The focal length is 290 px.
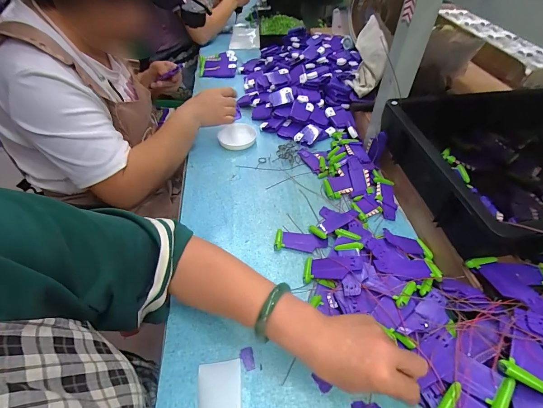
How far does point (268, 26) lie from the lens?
1219 millimetres

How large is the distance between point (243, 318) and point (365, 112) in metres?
0.556

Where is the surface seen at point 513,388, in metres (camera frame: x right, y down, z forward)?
(0.251, 0.191, 0.299)

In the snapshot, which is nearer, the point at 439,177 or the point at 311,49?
the point at 439,177

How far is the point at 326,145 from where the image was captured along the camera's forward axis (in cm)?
68.4

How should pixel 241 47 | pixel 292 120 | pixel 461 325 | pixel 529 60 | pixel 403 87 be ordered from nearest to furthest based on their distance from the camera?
pixel 461 325
pixel 403 87
pixel 292 120
pixel 529 60
pixel 241 47

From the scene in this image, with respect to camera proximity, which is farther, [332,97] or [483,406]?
[332,97]

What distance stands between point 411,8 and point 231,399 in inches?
23.55

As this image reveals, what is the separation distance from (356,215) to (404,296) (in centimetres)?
16.9

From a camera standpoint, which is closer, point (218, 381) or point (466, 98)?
point (218, 381)

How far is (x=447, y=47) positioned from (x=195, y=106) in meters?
0.568

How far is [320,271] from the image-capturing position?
442mm

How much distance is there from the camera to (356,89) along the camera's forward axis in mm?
730

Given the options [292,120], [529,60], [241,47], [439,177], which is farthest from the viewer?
[241,47]

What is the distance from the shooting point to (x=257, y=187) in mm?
595

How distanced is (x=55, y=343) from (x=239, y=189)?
1.343 ft

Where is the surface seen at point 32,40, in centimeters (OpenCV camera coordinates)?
(-39.8, -27.1, 48.1)

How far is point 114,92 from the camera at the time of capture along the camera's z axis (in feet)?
2.056

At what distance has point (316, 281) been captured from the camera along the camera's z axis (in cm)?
44.6

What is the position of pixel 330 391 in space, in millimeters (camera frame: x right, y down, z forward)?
(72, 229, 352)

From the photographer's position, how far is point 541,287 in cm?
35.7

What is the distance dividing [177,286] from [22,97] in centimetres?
43.5

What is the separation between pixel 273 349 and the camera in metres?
0.386
